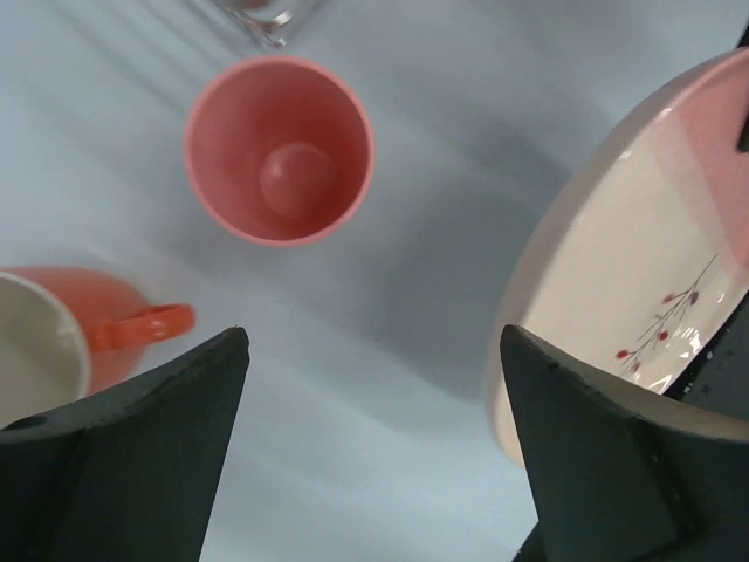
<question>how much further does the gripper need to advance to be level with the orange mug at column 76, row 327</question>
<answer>Close to 2.8 centimeters.</answer>
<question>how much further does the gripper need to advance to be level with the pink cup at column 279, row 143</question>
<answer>Close to 16.2 centimeters.</answer>
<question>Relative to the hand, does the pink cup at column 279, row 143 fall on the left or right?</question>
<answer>Easy: left.</answer>
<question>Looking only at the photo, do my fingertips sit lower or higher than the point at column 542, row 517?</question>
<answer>The fingertips are higher in the photo.</answer>
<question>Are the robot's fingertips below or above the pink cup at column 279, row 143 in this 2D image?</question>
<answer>In the 2D image, the robot's fingertips are below the pink cup at column 279, row 143.</answer>
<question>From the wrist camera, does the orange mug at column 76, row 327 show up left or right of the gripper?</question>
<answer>Left, no doubt.</answer>
